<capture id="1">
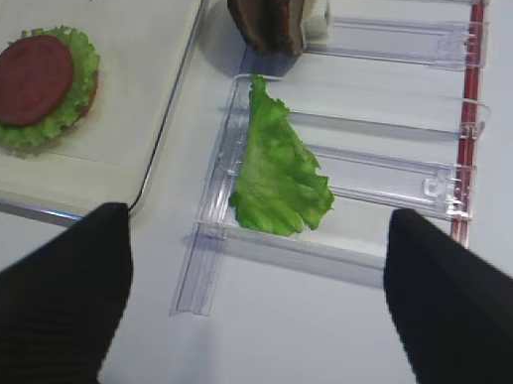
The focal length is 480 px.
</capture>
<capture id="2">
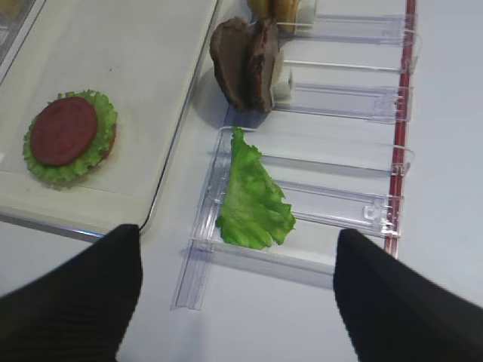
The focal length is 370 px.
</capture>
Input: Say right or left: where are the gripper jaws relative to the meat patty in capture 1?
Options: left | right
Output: right
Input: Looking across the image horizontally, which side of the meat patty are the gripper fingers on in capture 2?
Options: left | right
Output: right
